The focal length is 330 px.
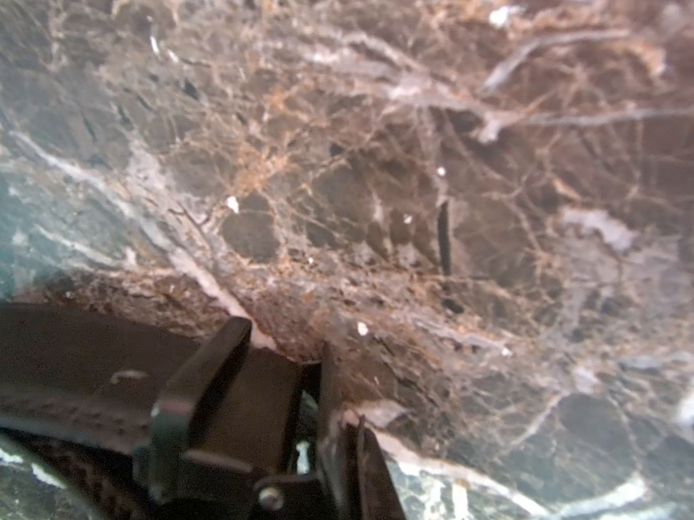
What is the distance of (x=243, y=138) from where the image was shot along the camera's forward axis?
8.2 centimetres

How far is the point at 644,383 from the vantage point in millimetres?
88

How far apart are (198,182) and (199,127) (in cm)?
1.3

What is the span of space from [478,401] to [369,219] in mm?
56

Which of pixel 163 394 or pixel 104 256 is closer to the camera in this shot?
pixel 163 394

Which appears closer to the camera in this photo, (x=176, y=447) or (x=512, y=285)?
(x=176, y=447)

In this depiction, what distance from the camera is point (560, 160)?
0.078m

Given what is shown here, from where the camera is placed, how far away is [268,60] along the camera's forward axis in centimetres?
7.7

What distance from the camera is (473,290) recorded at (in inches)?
3.39

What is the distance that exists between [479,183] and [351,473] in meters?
0.068

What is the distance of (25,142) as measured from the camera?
3.45 inches

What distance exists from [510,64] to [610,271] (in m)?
0.050

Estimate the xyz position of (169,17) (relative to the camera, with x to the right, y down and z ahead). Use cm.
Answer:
(-4.4, -5.6, 7.6)

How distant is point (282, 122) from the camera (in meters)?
0.080

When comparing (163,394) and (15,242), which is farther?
(15,242)

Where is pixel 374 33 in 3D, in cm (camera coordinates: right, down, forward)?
(0.6, -4.8, 7.4)

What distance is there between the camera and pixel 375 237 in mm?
85

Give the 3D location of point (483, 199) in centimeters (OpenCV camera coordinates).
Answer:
(3.2, -1.3, 8.1)

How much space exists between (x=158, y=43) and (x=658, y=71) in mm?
112

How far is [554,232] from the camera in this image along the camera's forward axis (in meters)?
0.081

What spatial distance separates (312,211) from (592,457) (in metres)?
0.097
